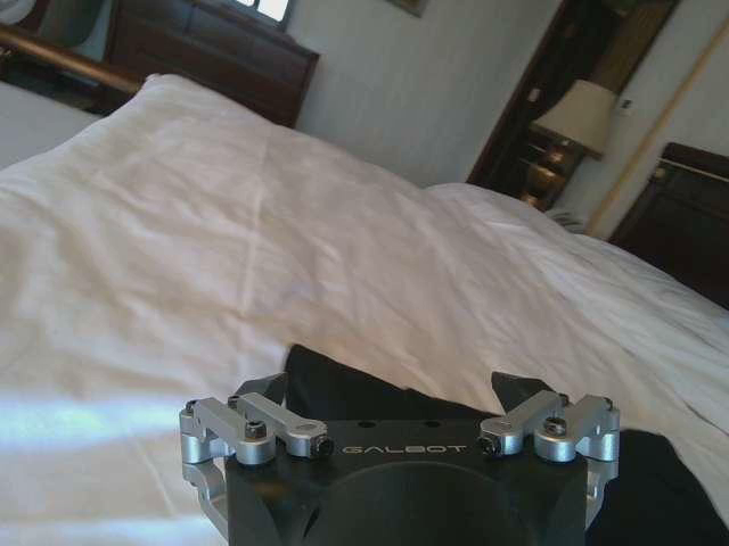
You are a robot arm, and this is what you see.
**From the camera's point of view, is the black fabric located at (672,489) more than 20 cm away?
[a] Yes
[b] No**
[a] Yes

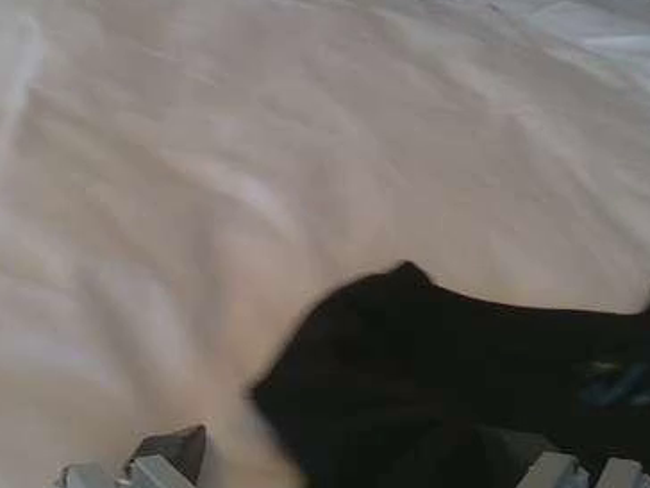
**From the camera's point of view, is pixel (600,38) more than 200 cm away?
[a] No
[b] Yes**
[a] No

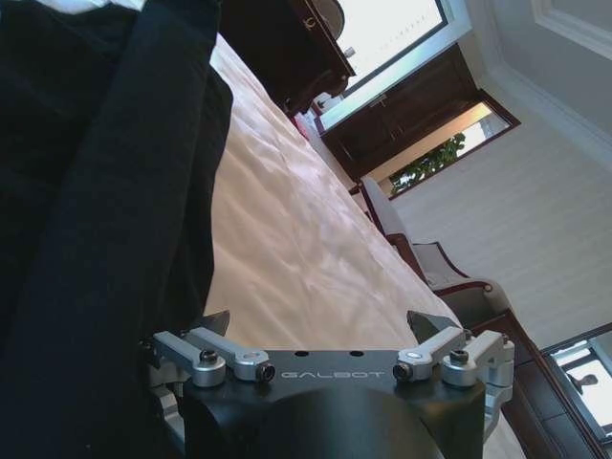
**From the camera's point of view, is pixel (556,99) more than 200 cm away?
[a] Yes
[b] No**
[a] Yes

